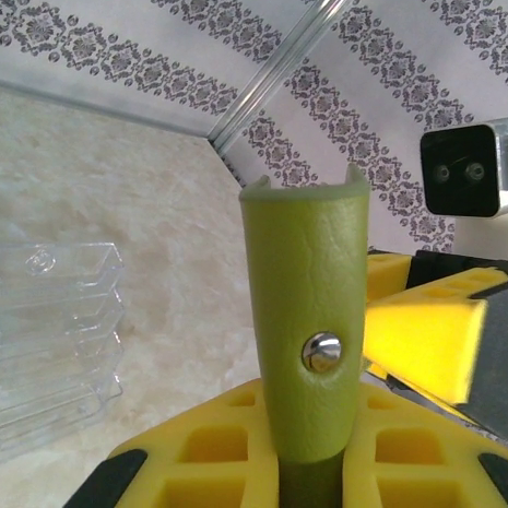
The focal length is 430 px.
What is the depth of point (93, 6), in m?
0.54
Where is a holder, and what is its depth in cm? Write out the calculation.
Position in the image: (305, 300)
Endpoints: (257, 345), (362, 334)
Apparent span = sqrt((362 - 257)**2 + (345 - 334)**2) = 106 px
Real span ~ 1.5 cm
Distance from the camera = focal length * real span / apparent span = 430 * 1.5 / 106 = 6.1 cm
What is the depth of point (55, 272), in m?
0.39
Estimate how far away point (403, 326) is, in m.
0.13
